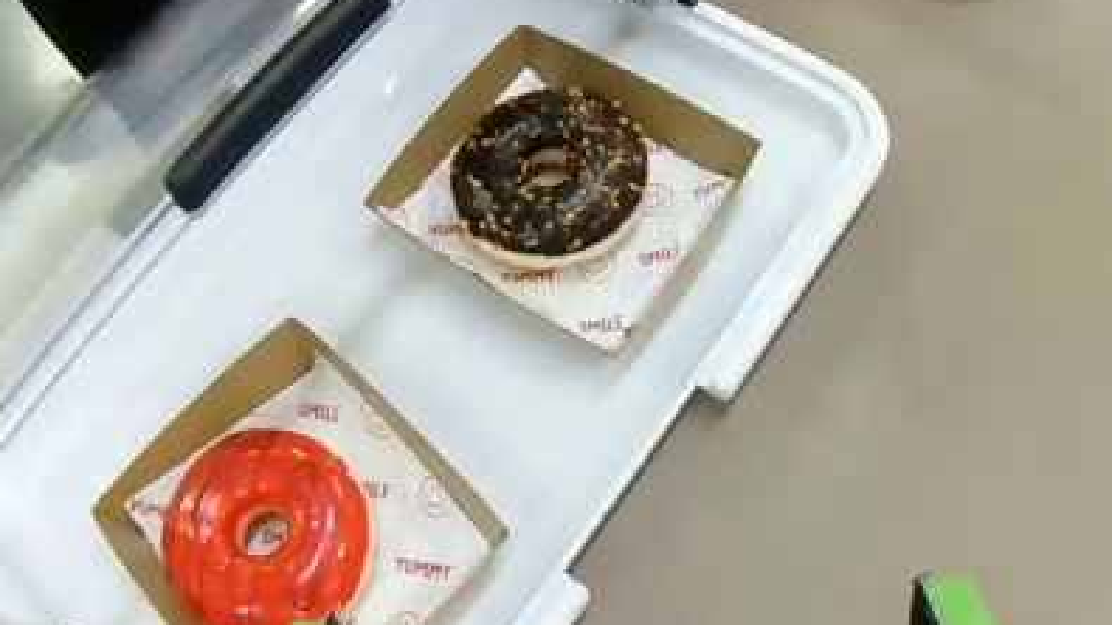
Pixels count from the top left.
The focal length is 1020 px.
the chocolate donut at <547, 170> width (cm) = 9
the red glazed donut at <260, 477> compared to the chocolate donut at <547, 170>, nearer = red glazed donut
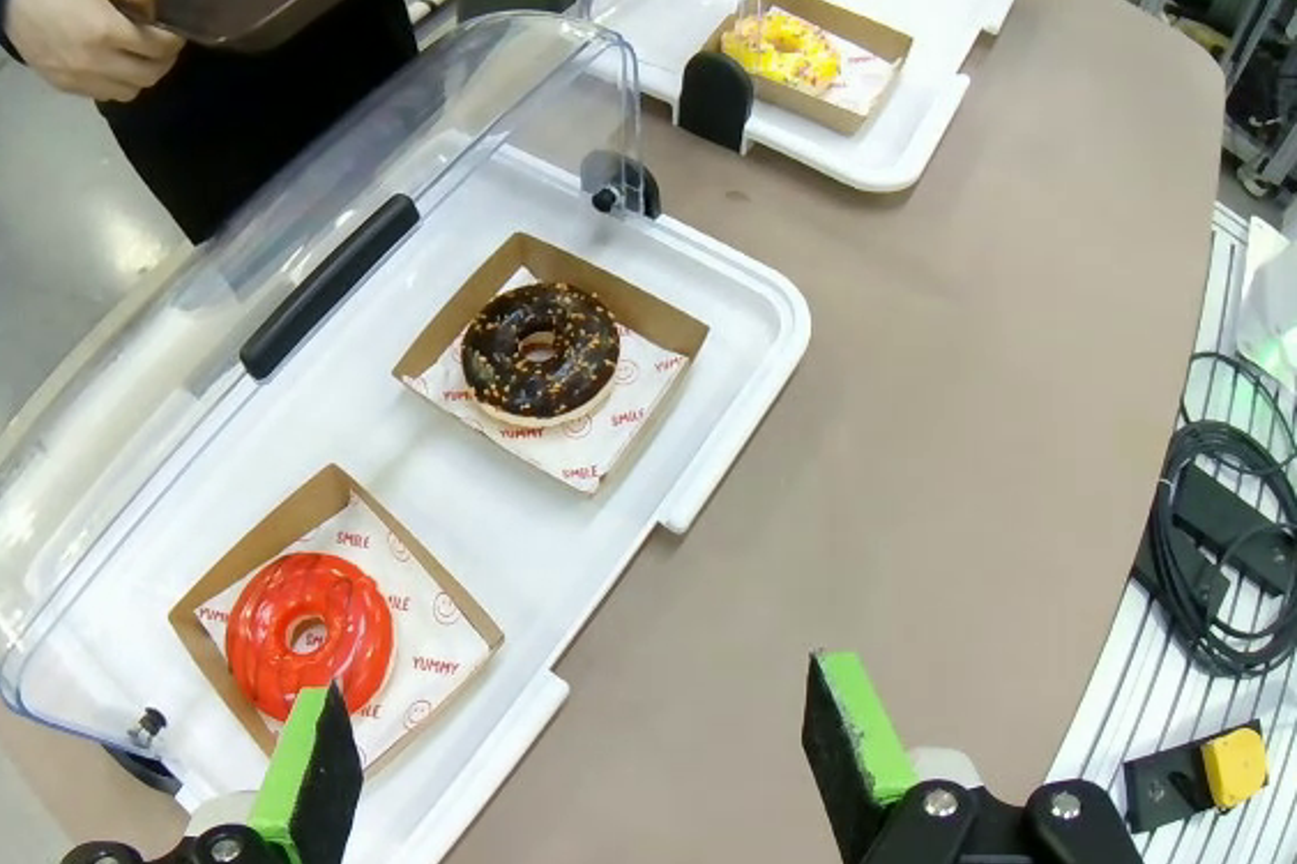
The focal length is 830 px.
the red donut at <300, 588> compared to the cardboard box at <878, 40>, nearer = red donut
